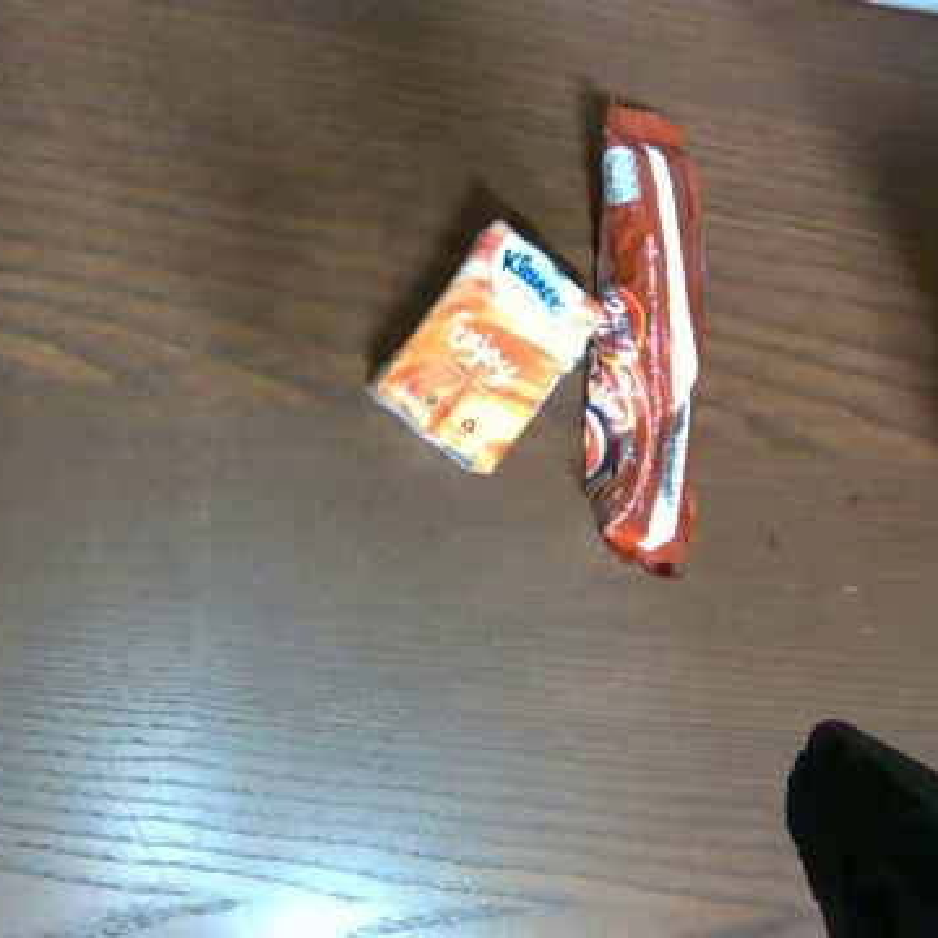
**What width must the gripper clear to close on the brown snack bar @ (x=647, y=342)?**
3.8cm

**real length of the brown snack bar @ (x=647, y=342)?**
16.6cm

